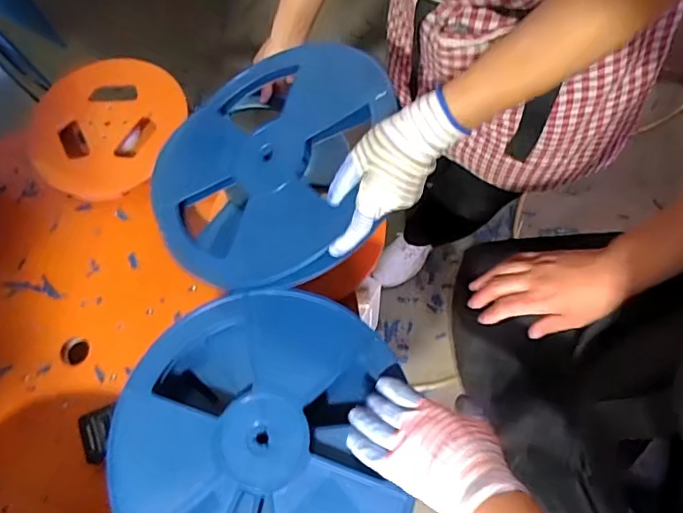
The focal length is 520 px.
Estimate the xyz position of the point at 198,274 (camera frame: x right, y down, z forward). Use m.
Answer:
(-0.161, 0.020, 0.589)

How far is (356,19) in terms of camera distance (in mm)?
1509

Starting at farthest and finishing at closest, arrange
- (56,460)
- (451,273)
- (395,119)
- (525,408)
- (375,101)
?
1. (451,273)
2. (56,460)
3. (525,408)
4. (375,101)
5. (395,119)

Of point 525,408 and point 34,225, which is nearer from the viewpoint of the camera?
point 525,408

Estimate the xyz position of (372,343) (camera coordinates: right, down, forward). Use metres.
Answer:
(0.035, 0.097, 0.581)

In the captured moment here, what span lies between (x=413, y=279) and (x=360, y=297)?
1.404 feet

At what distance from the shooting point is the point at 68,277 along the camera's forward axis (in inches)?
32.21

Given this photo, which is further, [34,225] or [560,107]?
[34,225]

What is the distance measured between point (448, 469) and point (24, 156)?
0.83 meters

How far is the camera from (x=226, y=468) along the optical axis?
0.54 metres

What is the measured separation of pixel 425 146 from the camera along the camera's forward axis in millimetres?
493

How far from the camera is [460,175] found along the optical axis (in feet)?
3.13

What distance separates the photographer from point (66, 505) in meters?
0.71

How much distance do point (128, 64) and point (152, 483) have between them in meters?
0.70

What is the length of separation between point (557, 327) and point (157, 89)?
29.24 inches

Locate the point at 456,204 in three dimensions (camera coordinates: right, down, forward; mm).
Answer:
(224, -100, 1010)

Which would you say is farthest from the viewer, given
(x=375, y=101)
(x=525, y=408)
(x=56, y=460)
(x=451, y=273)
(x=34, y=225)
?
(x=451, y=273)

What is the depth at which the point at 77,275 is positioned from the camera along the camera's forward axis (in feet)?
2.69

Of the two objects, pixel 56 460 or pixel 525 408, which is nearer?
pixel 525 408

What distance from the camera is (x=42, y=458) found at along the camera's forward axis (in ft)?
2.41

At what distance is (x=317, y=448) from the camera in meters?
0.54

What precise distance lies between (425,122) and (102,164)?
61.0 centimetres

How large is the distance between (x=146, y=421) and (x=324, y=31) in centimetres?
130.1
